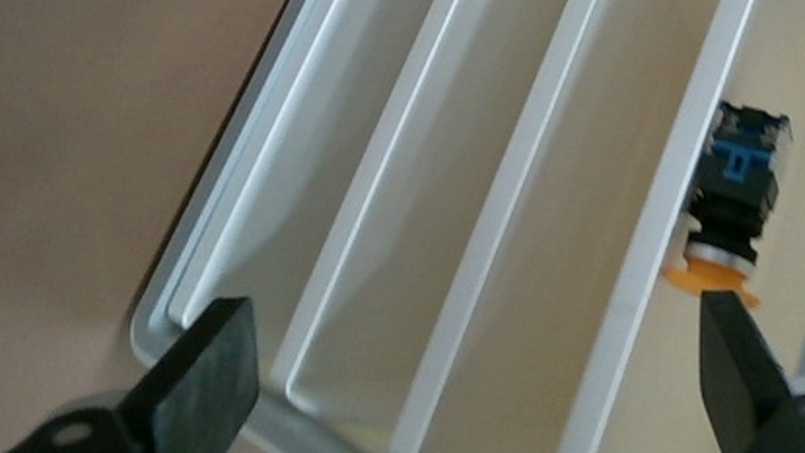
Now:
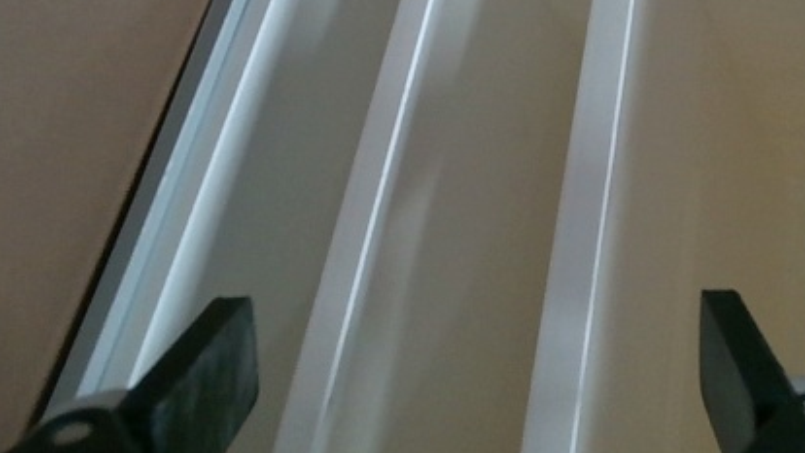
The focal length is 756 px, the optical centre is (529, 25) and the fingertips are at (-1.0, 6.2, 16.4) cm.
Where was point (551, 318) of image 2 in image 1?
[496, 188]
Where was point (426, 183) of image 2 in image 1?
[447, 80]
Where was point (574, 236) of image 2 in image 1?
[520, 144]
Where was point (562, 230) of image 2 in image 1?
[515, 139]
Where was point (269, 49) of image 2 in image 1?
out of view
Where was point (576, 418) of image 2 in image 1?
[496, 245]
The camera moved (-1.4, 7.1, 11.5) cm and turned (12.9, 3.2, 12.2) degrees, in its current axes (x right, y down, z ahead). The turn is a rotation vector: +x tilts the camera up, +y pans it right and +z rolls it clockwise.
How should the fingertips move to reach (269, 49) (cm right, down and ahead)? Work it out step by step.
Same point in image 1: out of view, so can't triangulate
Depth ≈ 26.3 cm
Right of the camera = (x − centre x) × depth ÷ focal length = (269 − 529) × 26.3 ÷ 756 = -9.0 cm
Down from the camera = (y − centre y) × depth ÷ focal length = (49 − 25) × 26.3 ÷ 756 = 0.8 cm
From the fingertips = (right, down, depth) − fingertips = (-9.0, 0.8, 26.3) − (-1.0, 6.2, 16.4) = (-8.0, -5.4, 9.9) cm
Between the fingers? no
